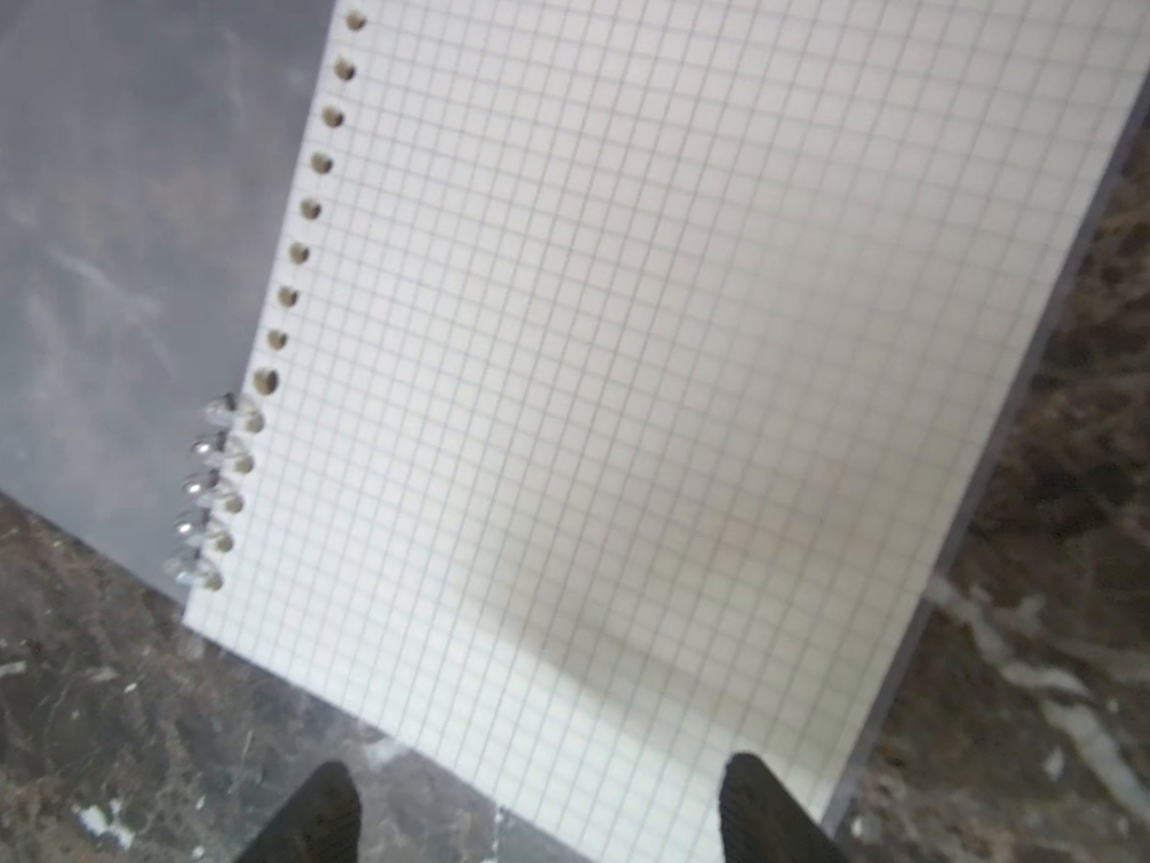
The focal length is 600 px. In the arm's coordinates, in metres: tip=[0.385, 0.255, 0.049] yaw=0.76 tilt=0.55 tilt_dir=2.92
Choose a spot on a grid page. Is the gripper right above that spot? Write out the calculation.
Grid page: pixel (694, 190)
Spot straight below the gripper: (588, 708)
Offset right in the image ≈ 0.022 m
Offset up in the image ≈ 0.097 m
Image right, in the arm's axes = (cos(yaw), sin(yaw)) = (cos(0.76), sin(0.76)) = (0.725, 0.689)
Image up, in the arm's axes = (-sin(yaw), cos(yaw)) = (-0.689, 0.725)
Move = offset right × image right + offset up × image up = 0.022 × (0.725, 0.689) + 0.097 × (-0.689, 0.725) = (-0.051, 0.085) m
New position = tip + move = (0.385, 0.255) + (-0.051, 0.085) = (0.334, 0.340) m
Distance to move = √((-0.051)² + 0.085²) = 0.099 m
Lined up (within 0.02 m)? 0.099 ≥ 0.02, so no
